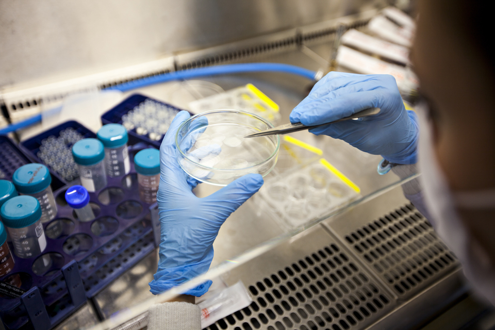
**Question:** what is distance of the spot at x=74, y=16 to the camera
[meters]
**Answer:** 0.563 m.

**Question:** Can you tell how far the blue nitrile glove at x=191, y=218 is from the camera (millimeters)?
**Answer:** 358 mm.

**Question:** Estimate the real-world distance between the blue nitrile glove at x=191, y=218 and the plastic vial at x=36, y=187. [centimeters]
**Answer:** 16.0 cm.

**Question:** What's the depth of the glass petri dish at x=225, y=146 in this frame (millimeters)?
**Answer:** 402 mm.

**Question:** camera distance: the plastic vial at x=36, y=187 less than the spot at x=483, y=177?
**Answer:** No.

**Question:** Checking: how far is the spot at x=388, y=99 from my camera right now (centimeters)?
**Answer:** 38.0 cm.

